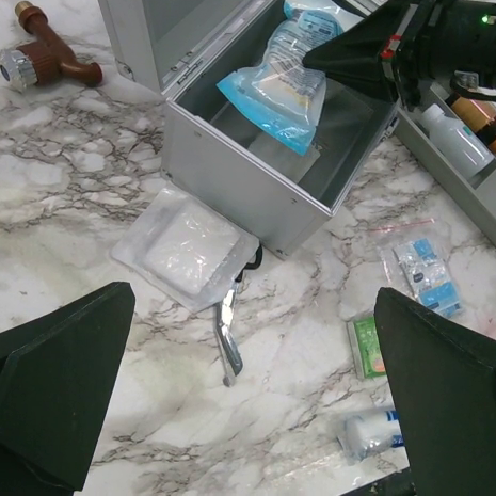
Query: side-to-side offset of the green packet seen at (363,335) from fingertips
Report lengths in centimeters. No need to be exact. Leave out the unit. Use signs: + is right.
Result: 10
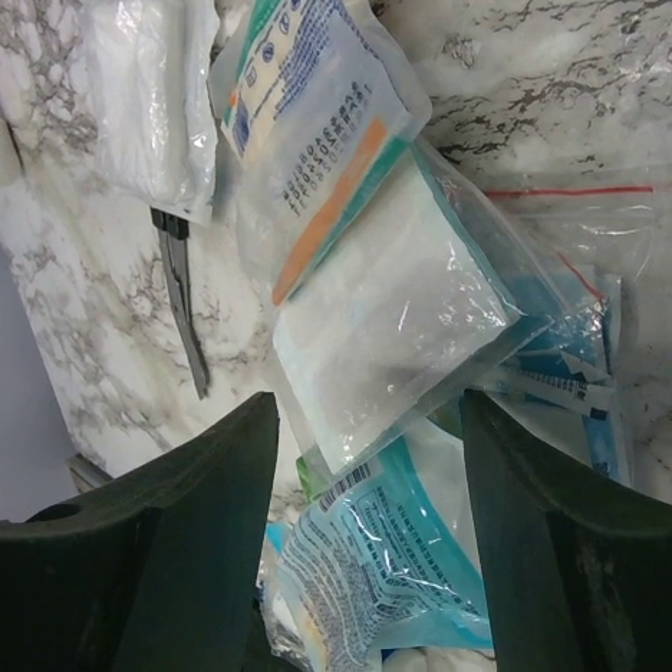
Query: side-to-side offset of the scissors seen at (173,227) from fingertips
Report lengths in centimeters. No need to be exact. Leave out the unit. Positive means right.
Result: -10
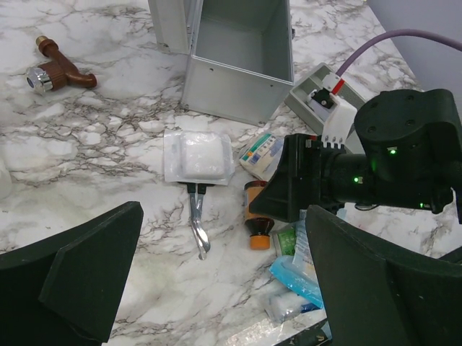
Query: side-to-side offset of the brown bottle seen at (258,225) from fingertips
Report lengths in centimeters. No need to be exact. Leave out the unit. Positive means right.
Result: 4
